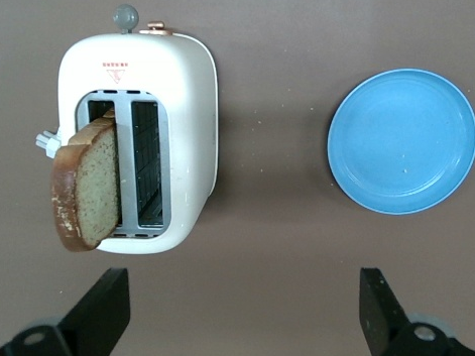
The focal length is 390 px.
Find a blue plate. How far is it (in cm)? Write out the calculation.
Location: (402, 138)
Endpoints: (348, 195), (456, 87)
Apparent size = √((456 − 348)² + (195 − 87)²) = 153 px
Actual size ≈ 19.8 cm
Distance from the camera = focal length × actual size / apparent size = 390 × 19.8 / 153 = 50.5 cm
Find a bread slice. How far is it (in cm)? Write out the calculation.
Location: (84, 168)
Endpoints: (82, 129), (88, 249)
Apparent size = √((88 − 82)² + (249 − 129)²) = 120 px
Actual size ≈ 10.4 cm
Distance from the camera = focal length × actual size / apparent size = 390 × 10.4 / 120 = 33.8 cm
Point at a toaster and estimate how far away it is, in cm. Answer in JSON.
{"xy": [153, 74], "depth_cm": 35.9}
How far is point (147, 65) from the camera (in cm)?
35.8
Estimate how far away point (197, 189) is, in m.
0.410
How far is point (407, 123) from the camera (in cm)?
52.6
